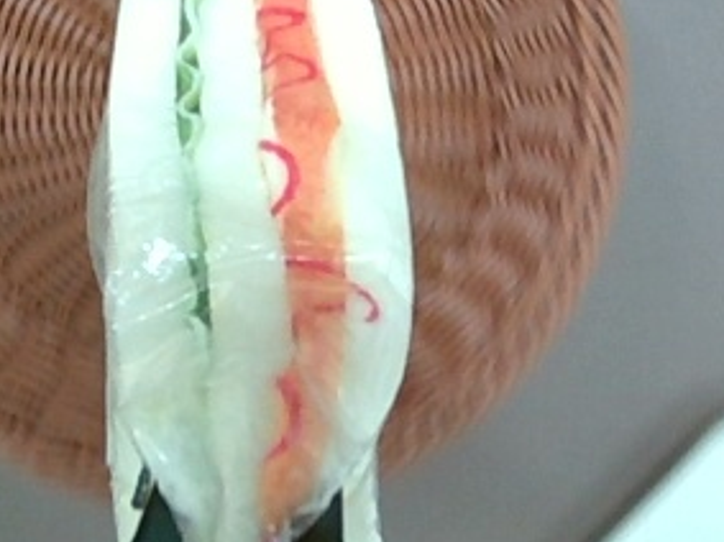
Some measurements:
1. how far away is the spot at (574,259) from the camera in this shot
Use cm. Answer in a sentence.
Seen from the camera, the spot at (574,259) lies at a depth of 34.6 cm.
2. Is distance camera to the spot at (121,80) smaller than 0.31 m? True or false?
True.
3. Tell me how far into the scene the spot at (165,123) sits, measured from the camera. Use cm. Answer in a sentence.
Seen from the camera, the spot at (165,123) lies at a depth of 15.7 cm.
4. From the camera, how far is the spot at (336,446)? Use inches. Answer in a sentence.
Relative to the camera, the spot at (336,446) sits at a depth of 5.6 in.
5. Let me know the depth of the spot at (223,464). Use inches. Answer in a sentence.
The camera sees the spot at (223,464) at a depth of 5.4 in.
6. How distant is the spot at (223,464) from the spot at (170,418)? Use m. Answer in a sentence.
In the real scene, the spot at (170,418) and the spot at (223,464) are separated by 0.010 m, point to point.
